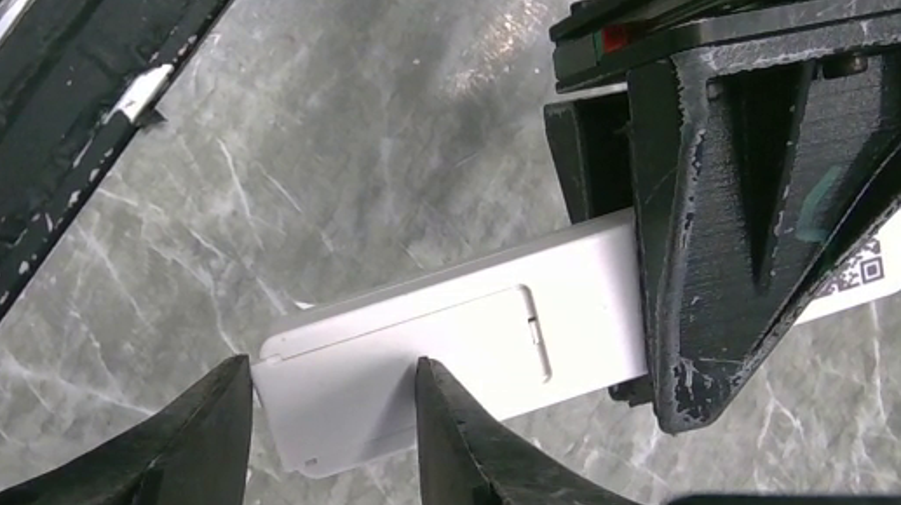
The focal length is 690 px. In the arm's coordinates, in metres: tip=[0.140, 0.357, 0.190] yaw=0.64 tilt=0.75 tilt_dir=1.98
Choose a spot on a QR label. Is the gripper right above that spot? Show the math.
QR label: at (863, 269)
Spot straight below the gripper: (331, 377)
Gap right in the picture ≈ 0.120 m
Gap up in the picture ≈ 0.023 m
Picture right, in the arm's axes = (cos(yaw), sin(yaw)) = (cos(0.64), sin(0.64)) = (0.802, 0.597)
Picture up, in the arm's axes = (-sin(yaw), cos(yaw)) = (-0.597, 0.802)
Move = gap right × picture right + gap up × picture up = 0.120 × (0.802, 0.597) + 0.023 × (-0.597, 0.802) = (0.083, 0.090) m
Target = tip + move = (0.140, 0.357) + (0.083, 0.090) = (0.223, 0.447) m
Distance to move = √(0.083² + 0.090²) = 0.122 m
Lined up (within 0.02 m)? 0.122 ≥ 0.02, so no
